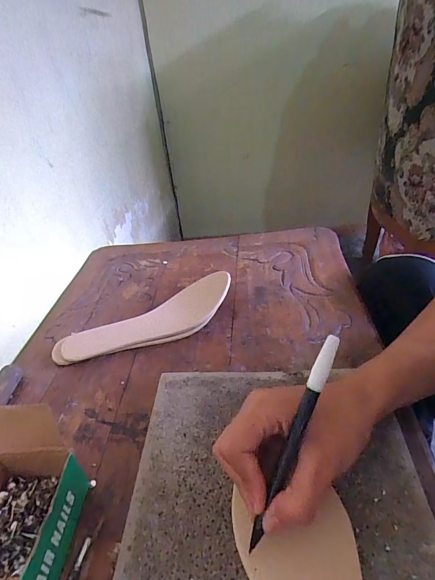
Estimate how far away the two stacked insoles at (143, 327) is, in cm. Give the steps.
Opposite edges: (55, 363), (229, 287)
Real size across the view ≈ 24.6 cm
Apparent size = √((229 - 55)² + (363 - 287)²) = 190 px
Focal length ≈ 340 px
Depth = focal length × real size / apparent size = 340 × 24.6 / 190 = 44.0 cm
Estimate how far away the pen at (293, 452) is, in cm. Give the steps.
Opposite edges: (333, 334), (250, 553)
Real size across the view ≈ 15.4 cm
Apparent size = √((333 - 250)² + (553 - 334)²) = 234 px
Depth = focal length × real size / apparent size = 340 × 15.4 / 234 = 22.4 cm
